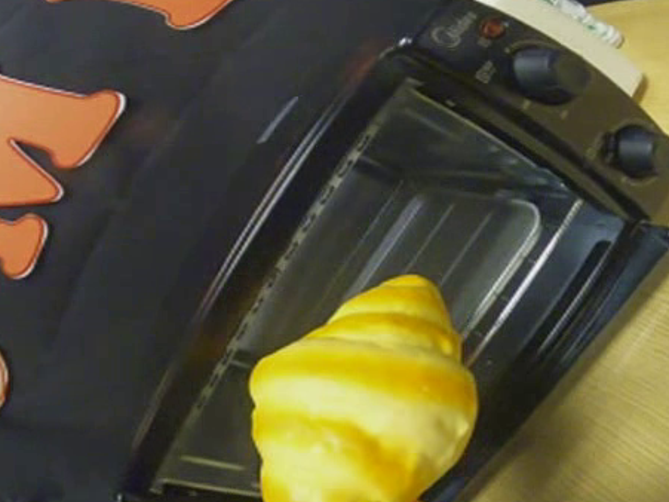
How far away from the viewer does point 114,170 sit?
72.9 cm

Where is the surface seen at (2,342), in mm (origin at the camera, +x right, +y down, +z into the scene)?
(-628, 163, 746)

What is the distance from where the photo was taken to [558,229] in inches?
9.44

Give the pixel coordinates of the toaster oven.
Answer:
[411,233]

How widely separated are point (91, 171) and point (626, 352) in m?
0.774

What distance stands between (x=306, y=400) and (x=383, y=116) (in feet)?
0.447

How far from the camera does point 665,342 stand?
0.203 metres

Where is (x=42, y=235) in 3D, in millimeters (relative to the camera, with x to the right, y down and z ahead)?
(-492, -54, 722)

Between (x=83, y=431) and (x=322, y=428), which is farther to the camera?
(x=83, y=431)

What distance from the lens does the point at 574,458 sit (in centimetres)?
21.0

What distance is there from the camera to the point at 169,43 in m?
0.693

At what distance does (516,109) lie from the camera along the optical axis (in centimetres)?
19.2

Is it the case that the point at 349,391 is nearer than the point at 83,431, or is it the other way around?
the point at 349,391

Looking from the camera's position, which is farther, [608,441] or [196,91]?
[196,91]

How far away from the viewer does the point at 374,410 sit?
0.114 metres

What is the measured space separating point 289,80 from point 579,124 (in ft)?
2.086

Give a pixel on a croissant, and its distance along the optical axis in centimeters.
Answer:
(359, 419), 11.4 centimeters

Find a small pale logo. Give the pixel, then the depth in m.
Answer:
[453, 28], 0.182 m

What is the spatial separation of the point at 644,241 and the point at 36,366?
0.949m

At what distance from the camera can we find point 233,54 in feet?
2.366
